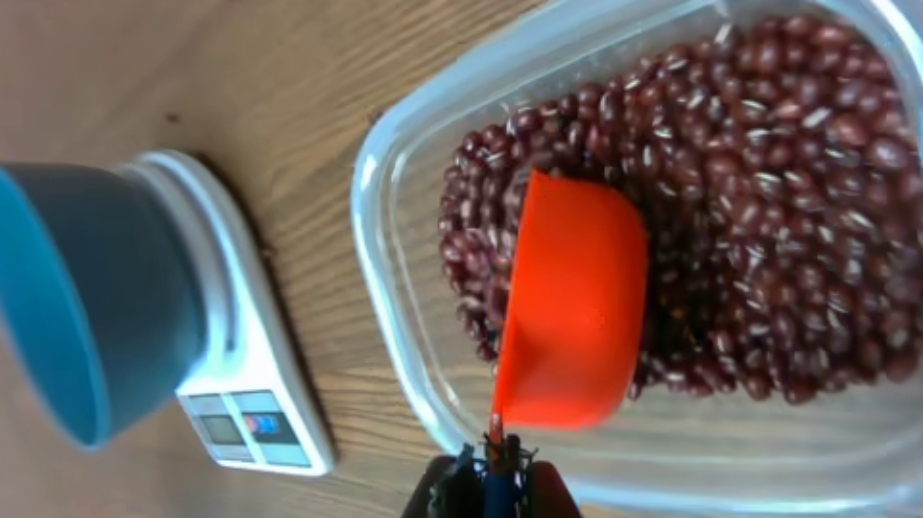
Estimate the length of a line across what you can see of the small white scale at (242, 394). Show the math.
Physical size ≈ 21.6 cm
Edge pixels: (152, 152), (274, 471)
Size in pixels = √((274 − 152)² + (471 − 152)²) = 342 px
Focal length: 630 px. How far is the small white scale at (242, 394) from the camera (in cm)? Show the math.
Distance = focal length × physical size / size in pixels = 630 × 21.6 / 342 = 39.8 cm
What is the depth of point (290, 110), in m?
0.320
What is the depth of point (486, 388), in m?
0.207
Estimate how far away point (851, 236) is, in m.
0.135
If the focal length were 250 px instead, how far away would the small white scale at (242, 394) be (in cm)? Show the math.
Distance = focal length × physical size / size in pixels = 250 × 21.6 / 342 = 15.8 cm
